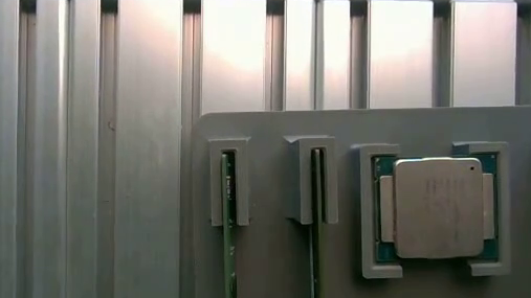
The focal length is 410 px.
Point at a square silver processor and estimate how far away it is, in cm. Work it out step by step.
Location: (438, 189)
Edges: (438, 158), (438, 257)
Span in pixels = 257 - 158 = 99 px
True span: about 4.2 cm
Distance = focal length * true span / span in pixels = 410 * 4.2 / 99 = 17.4 cm
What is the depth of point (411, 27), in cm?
19.6
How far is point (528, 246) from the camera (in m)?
0.188
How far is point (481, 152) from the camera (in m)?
0.177
